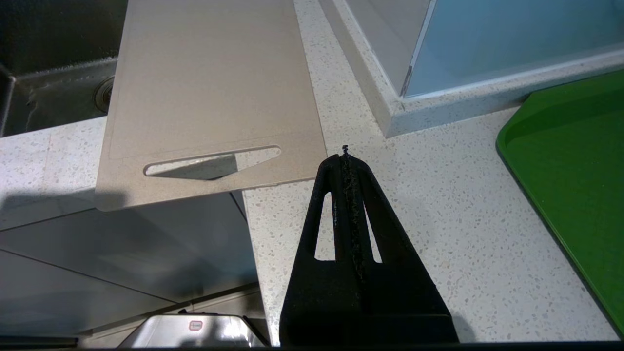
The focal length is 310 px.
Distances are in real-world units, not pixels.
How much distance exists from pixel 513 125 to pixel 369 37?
194 millimetres

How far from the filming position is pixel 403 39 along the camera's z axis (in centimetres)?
29.8

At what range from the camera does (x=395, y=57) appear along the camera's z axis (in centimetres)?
32.5

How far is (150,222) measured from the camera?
0.413 meters

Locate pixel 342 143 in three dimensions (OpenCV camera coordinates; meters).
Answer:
(0.037, -0.040, 0.363)

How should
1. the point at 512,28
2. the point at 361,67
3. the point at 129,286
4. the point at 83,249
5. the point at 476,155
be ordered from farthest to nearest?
the point at 129,286 → the point at 83,249 → the point at 361,67 → the point at 476,155 → the point at 512,28

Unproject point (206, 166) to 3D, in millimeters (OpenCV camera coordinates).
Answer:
(-121, -13, 364)

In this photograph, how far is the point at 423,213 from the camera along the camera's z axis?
0.310 metres

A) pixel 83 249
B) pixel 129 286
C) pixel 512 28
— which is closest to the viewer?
pixel 512 28

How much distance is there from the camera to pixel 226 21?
19.11 inches

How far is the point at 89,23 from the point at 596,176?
899 millimetres

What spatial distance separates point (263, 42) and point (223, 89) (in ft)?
0.353

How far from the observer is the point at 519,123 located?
35.1 cm

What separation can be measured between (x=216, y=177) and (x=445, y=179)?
0.833ft

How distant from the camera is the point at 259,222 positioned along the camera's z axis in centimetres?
31.5

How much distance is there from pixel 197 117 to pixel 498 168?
35.6 cm

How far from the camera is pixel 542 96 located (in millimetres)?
353

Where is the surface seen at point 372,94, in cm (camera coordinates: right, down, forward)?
(7.3, -9.8, 37.3)

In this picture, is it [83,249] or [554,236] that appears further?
[83,249]

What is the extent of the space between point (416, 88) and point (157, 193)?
300mm

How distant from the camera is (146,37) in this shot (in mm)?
472

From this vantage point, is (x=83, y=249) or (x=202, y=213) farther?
(x=83, y=249)

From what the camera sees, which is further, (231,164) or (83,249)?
(83,249)
